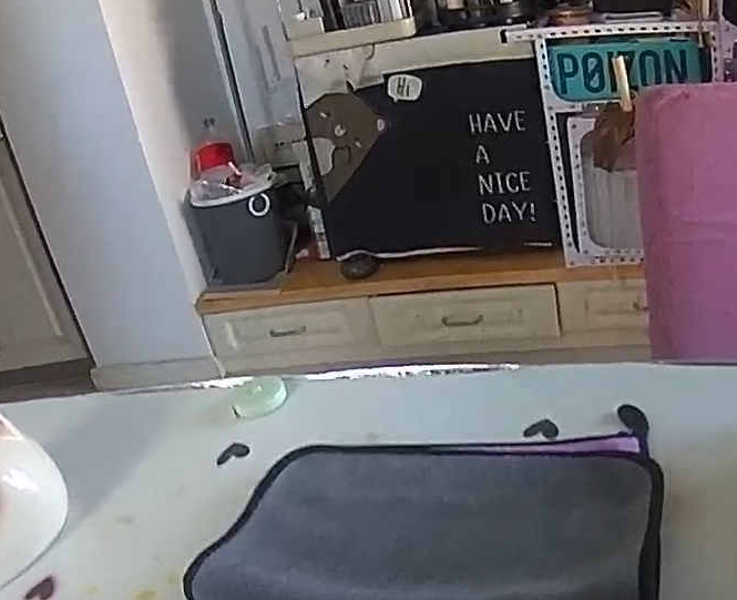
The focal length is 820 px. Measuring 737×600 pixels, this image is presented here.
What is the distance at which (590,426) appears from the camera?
607 millimetres

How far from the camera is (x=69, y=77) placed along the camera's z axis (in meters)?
2.050

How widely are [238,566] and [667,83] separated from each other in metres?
1.569

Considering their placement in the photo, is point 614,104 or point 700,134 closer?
point 700,134

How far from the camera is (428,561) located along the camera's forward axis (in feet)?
1.642

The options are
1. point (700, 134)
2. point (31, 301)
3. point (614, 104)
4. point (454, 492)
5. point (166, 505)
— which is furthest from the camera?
point (31, 301)

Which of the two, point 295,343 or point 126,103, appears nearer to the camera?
point 126,103

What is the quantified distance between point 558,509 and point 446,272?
1.608 metres

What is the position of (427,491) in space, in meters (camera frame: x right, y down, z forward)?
(0.041, 0.134, 0.566)

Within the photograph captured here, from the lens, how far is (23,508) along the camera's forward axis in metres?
0.601

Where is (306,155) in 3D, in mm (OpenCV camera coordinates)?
(-174, -408, 2289)

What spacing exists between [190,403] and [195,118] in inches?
67.77

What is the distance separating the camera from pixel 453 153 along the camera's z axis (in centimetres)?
200.2

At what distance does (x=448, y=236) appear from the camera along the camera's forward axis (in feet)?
6.925

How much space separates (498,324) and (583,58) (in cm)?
71.8

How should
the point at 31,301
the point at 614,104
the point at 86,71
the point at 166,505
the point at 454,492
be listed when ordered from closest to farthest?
the point at 454,492
the point at 166,505
the point at 614,104
the point at 86,71
the point at 31,301

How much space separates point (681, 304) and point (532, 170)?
0.519 m

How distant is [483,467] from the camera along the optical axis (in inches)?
22.74

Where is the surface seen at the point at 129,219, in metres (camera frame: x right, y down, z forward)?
(-0.655, -0.244, 2.217)

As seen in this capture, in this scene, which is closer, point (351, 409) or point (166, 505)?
point (166, 505)

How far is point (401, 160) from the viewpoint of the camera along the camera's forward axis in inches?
80.83

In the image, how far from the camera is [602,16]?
1814 millimetres

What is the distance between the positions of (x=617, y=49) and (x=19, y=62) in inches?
59.55
